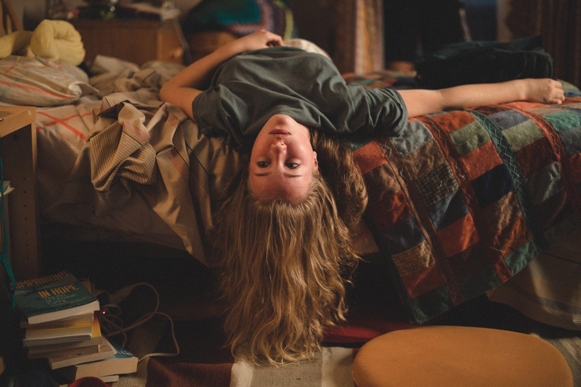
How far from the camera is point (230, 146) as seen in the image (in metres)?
1.12

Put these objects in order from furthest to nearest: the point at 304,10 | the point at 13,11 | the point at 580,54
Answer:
1. the point at 304,10
2. the point at 580,54
3. the point at 13,11

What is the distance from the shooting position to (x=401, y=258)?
111 centimetres

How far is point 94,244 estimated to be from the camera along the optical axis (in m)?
1.27

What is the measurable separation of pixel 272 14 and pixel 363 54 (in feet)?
2.07

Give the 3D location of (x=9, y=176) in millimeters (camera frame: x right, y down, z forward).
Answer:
(-669, -40, 1012)

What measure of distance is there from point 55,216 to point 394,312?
3.18 feet

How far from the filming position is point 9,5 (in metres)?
1.65

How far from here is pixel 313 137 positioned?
1090mm

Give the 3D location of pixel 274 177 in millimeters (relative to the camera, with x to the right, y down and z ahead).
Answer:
(-37, -37, 974)

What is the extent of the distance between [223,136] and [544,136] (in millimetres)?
840

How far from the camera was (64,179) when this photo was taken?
1086 millimetres

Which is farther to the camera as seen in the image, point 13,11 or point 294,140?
point 13,11

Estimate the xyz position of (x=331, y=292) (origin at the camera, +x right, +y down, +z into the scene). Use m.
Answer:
(0.11, 0.27, 1.16)

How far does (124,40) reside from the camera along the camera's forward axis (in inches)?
89.4

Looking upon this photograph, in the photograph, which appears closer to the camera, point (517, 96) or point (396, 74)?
point (517, 96)

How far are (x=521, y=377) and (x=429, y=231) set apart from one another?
0.38m

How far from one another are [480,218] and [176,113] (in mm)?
870

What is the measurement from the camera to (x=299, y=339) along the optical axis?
1102 millimetres

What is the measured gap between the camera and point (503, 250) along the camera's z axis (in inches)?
43.3

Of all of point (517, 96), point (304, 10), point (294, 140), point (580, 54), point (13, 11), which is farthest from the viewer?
point (304, 10)

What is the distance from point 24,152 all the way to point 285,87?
2.17 feet

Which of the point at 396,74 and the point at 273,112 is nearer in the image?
the point at 273,112
